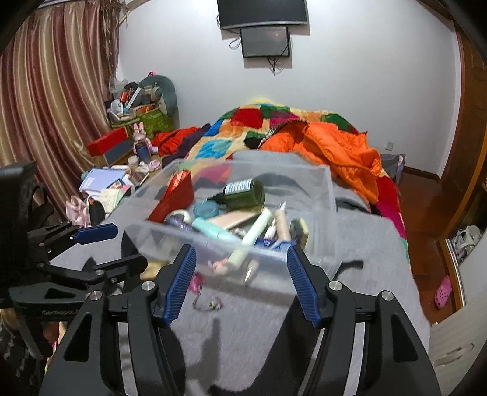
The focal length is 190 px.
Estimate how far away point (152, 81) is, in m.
1.496
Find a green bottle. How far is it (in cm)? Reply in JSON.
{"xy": [246, 193], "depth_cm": 26.4}
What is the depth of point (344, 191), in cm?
39.1
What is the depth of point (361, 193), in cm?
39.4
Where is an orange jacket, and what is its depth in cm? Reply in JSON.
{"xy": [342, 153], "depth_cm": 42.8}
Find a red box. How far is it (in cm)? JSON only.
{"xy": [115, 136], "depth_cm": 102.8}
